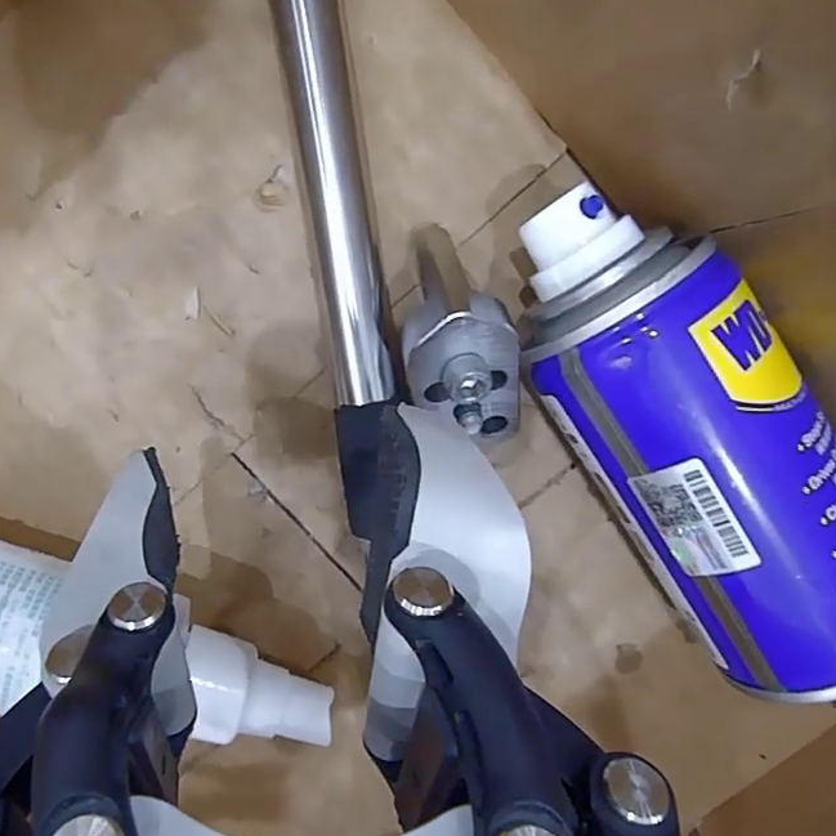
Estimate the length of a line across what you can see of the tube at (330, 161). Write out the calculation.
True size ≈ 1.5 cm
Endpoints: (296, 167), (360, 156)
Size in pixels = √((360 − 296)² + (167 − 156)²) = 65 px
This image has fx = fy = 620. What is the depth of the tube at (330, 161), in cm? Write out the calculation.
Distance from the camera = focal length × true size ÷ size in pixels = 620 × 1.5 ÷ 65 = 14.3 cm
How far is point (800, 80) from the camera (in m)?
0.076
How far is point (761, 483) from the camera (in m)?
0.113
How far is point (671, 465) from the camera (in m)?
0.119
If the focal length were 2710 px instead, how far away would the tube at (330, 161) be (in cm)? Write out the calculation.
Distance from the camera = focal length × true size ÷ size in pixels = 2710 × 1.5 ÷ 65 = 62.5 cm
